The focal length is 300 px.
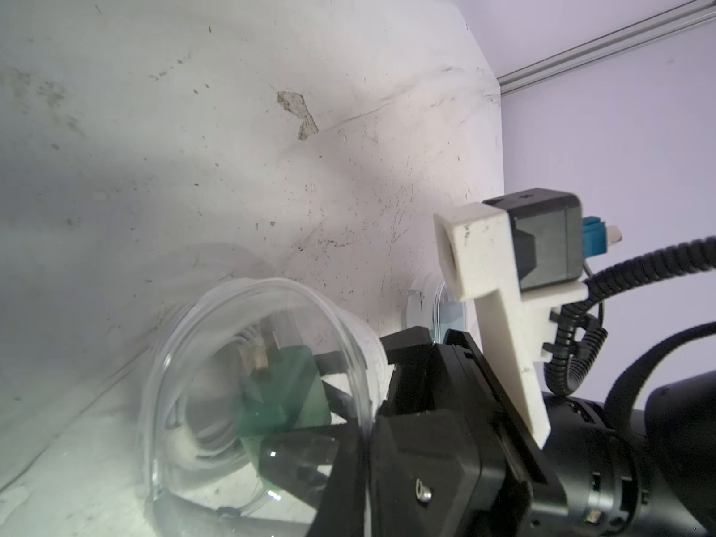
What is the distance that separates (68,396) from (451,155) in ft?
1.382

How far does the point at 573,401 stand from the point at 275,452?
144mm

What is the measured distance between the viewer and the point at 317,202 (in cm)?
20.9

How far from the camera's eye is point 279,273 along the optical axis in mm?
184

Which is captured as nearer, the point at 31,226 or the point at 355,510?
the point at 355,510

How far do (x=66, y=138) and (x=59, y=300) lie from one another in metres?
0.054

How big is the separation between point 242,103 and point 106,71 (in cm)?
5.9

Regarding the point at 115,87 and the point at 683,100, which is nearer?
the point at 115,87

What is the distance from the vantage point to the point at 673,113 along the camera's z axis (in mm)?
523

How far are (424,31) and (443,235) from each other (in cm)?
35.4

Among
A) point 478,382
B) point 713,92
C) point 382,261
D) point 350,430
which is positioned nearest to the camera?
point 350,430

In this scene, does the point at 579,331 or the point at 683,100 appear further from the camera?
the point at 683,100

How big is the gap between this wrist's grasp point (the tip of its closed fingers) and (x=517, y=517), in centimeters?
5.4

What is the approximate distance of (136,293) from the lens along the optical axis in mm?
128

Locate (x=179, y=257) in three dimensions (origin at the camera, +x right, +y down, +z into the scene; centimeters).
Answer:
(-8.1, -0.5, 14.1)

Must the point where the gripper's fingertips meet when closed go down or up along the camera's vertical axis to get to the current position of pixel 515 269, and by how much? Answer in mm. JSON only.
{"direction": "up", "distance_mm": 49}

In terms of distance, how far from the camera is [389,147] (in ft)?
0.935

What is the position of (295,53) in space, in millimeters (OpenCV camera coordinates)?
(-40, -132, 198)

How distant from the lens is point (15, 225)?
10.4 centimetres

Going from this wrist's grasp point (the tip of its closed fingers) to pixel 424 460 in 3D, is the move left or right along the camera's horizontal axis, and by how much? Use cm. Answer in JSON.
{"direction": "right", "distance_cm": 1.9}

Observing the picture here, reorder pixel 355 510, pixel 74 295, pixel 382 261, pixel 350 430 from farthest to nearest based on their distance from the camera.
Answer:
1. pixel 382 261
2. pixel 74 295
3. pixel 350 430
4. pixel 355 510

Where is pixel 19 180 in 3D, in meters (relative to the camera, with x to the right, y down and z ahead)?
(-0.111, -0.027, 0.104)

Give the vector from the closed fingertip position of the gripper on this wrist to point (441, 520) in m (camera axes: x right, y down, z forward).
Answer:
(0.025, 0.032, 0.008)

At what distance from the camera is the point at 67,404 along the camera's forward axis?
0.367ft

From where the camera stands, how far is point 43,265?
0.355 feet

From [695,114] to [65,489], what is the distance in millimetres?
868

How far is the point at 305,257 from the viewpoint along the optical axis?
199mm
